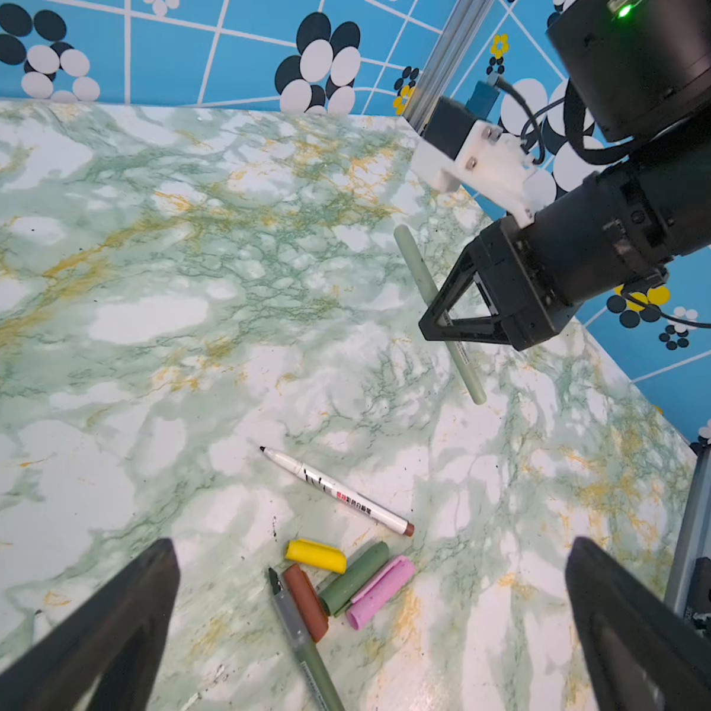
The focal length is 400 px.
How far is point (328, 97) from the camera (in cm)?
63.5
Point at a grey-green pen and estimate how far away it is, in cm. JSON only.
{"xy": [300, 638], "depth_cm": 23.8}
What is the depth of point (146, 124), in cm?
42.2
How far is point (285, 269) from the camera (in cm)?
40.3
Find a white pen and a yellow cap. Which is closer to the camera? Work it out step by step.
White pen: at (284, 460), depth ≈ 29.1 cm
Yellow cap: at (304, 551), depth ≈ 26.3 cm
Comparison: 26.3 < 29.1
Answer: yellow cap
